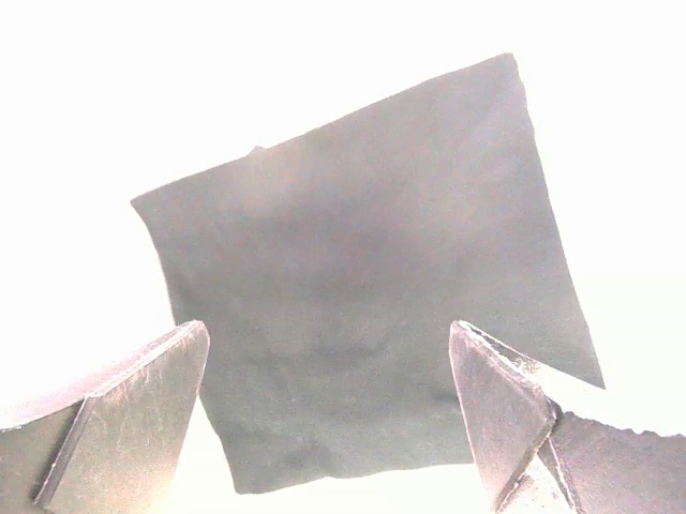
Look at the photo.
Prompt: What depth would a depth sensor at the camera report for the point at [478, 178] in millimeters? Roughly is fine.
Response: 249 mm

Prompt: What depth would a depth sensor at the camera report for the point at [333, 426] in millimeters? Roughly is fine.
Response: 291 mm

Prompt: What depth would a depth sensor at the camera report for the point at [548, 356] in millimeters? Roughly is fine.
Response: 250 mm

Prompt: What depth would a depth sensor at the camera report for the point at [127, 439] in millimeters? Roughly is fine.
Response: 93 mm

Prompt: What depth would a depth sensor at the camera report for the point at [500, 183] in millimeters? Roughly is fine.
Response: 246 mm

